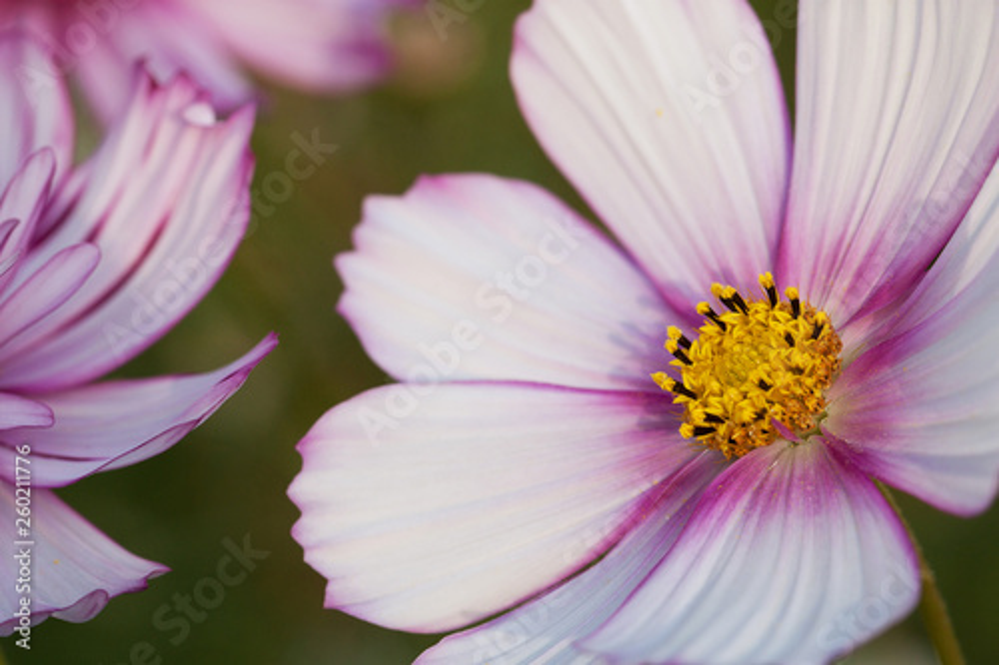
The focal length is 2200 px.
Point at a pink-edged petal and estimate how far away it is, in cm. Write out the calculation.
Location: (474, 492)
Endpoints: (294, 536), (690, 448)
Size in the image = sqrt((690 - 294)**2 + (536 - 448)**2) = 406 px
Physical size ~ 3.1 cm
Distance = focal length * physical size / size in the image = 2200 * 3.1 / 406 = 16.8 cm
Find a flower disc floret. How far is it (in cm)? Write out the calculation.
Location: (752, 370)
Endpoints: (680, 428), (826, 314)
Size in the image = sqrt((826 - 680)**2 + (428 - 314)**2) = 185 px
Physical size ~ 1.4 cm
Distance = focal length * physical size / size in the image = 2200 * 1.4 / 185 = 16.6 cm
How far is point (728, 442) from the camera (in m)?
0.168
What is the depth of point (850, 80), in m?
0.167
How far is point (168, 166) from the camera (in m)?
0.179
